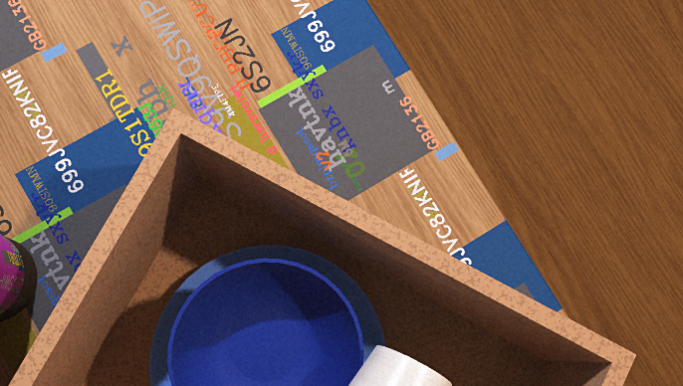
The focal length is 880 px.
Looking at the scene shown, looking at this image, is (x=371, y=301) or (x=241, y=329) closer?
(x=241, y=329)

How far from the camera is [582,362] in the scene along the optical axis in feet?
2.27

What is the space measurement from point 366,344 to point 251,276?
13.7 centimetres

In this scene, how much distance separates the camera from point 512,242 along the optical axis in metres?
0.81

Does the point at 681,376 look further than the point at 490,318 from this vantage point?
Yes

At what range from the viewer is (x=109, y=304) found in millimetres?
704

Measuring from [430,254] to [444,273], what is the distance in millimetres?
17

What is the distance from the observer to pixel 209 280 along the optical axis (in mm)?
664

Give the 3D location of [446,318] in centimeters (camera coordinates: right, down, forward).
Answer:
(9.5, 11.4, 79.5)

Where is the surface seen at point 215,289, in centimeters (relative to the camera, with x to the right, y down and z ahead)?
(-9.8, 7.5, 68.7)

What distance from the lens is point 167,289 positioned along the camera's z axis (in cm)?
78.4

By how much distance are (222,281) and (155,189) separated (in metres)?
0.09

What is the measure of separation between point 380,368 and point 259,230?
0.706ft

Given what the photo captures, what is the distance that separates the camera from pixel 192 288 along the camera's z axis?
76.5 cm

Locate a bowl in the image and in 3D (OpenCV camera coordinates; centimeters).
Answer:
(263, 349), at (-6.3, 12.7, 71.6)

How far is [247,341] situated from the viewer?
2.344 ft

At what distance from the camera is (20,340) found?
77.2 centimetres
